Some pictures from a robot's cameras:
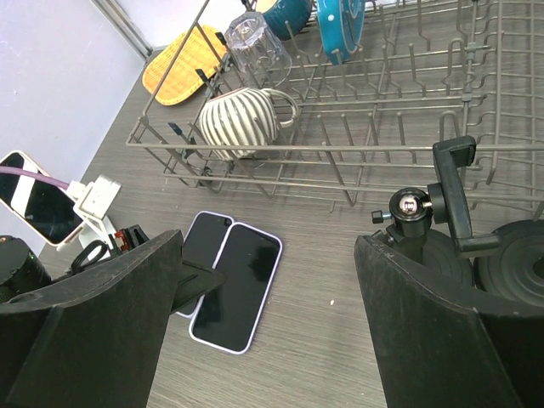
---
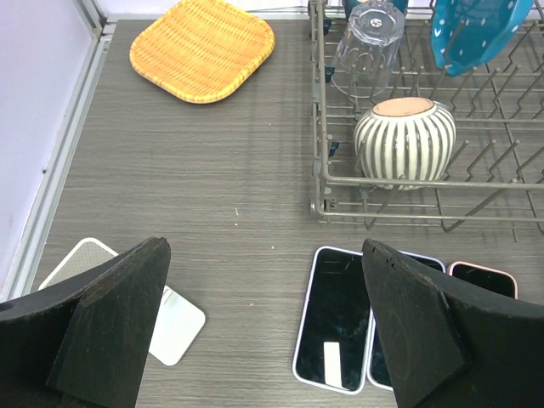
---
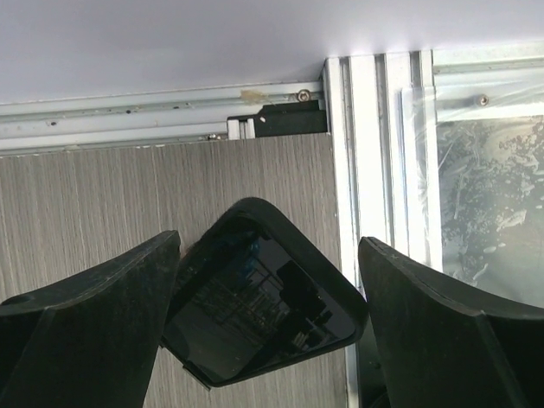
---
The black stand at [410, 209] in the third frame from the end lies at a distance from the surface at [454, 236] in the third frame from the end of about 3 centimeters.
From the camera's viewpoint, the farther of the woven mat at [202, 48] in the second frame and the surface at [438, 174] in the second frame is the woven mat at [202, 48] in the second frame.
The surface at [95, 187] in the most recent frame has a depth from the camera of 29 centimeters.
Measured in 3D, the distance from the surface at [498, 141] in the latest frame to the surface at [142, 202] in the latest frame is 31 centimeters.
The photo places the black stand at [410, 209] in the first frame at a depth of 22 centimeters.
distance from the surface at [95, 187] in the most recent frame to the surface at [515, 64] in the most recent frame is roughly 38 centimeters
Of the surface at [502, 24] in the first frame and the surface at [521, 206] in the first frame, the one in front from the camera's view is the surface at [521, 206] in the first frame.
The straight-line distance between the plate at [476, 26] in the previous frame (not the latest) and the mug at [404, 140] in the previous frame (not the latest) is 23 centimeters.
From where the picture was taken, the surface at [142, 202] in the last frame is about 29 centimeters away.
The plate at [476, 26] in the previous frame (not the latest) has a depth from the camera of 42 centimeters.
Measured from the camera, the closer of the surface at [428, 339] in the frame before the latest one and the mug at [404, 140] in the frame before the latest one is the surface at [428, 339] in the frame before the latest one.
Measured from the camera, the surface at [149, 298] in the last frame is 12 centimeters away.
